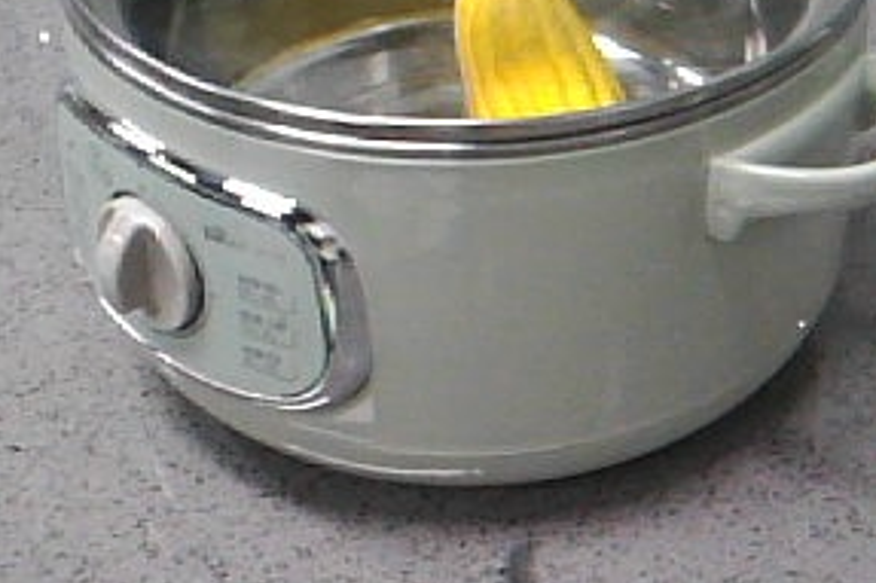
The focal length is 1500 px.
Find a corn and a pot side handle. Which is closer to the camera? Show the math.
Corn: pixel (529, 62), depth: about 46.4 cm
Pot side handle: pixel (755, 190), depth: about 37.3 cm
Compare the depths: 37.3 < 46.4
Closer: pot side handle
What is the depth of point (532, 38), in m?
0.474
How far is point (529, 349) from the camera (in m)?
0.393
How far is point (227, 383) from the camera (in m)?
0.413
